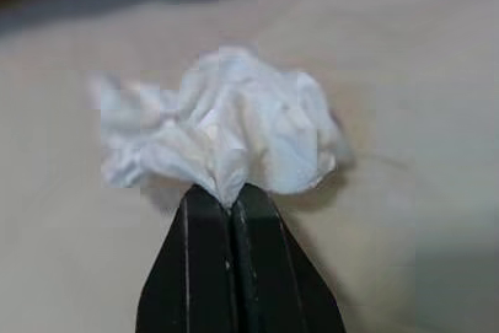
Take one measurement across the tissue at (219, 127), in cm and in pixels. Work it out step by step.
True size: about 5.6 cm
Edges: (105, 150), (329, 106)
Size in pixels = sqrt((329 - 105)^2 + (150 - 106)^2) = 228 px
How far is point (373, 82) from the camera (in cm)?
15.5
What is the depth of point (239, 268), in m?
0.08
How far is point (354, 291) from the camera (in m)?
0.12
